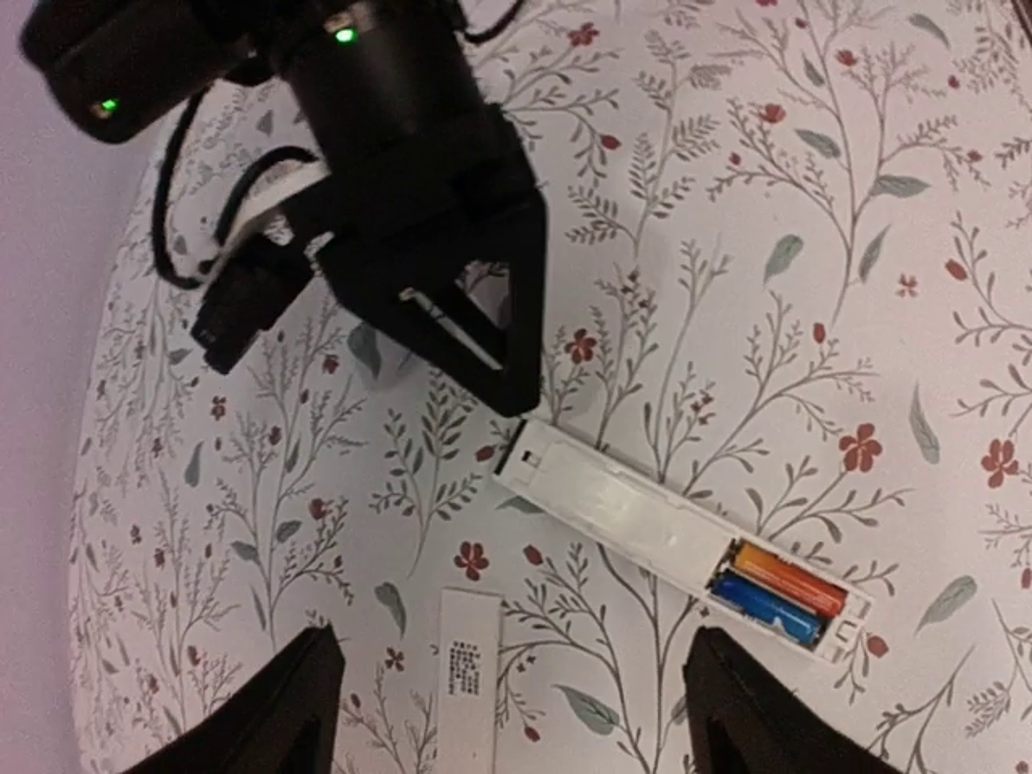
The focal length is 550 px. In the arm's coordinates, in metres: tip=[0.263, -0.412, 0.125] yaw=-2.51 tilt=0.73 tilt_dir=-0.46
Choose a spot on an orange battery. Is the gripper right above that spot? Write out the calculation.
Orange battery: at (786, 579)
Where the gripper would land: (635, 569)
Gap right in the image: about 0.058 m
Gap up in the image: about -0.002 m
Image right, in the arm's axes = (cos(yaw), sin(yaw)) = (cos(-2.51), sin(-2.51)) = (-0.807, -0.590)
Image up, in the arm's axes = (-sin(yaw), cos(yaw)) = (0.590, -0.807)
Move = gap right * image right + gap up * image up = 0.058 * (-0.807, -0.590) + (-0.002) * (0.590, -0.807) = (-0.048, -0.033) m
New position = tip + move = (0.263, -0.412) + (-0.048, -0.033) = (0.215, -0.445) m
Distance to move = sqrt((-0.048)^2 + (-0.033)^2) = 0.058 m
Lined up (within 0.02 m)? 0.058 >= 0.02, so no
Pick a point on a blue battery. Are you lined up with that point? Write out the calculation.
Blue battery: at (744, 595)
Where the gripper would land: (635, 569)
Gap right in the image: about 0.043 m
Gap up in the image: about -0.007 m
Image right, in the arm's axes = (cos(yaw), sin(yaw)) = (cos(-2.51), sin(-2.51)) = (-0.807, -0.590)
Image up, in the arm's axes = (-sin(yaw), cos(yaw)) = (0.590, -0.807)
Move = gap right * image right + gap up * image up = 0.043 * (-0.807, -0.590) + (-0.007) * (0.590, -0.807) = (-0.039, -0.020) m
New position = tip + move = (0.263, -0.412) + (-0.039, -0.020) = (0.224, -0.432) m
Distance to move = sqrt((-0.039)^2 + (-0.020)^2) = 0.044 m
Lined up (within 0.02 m)? 0.044 >= 0.02, so no
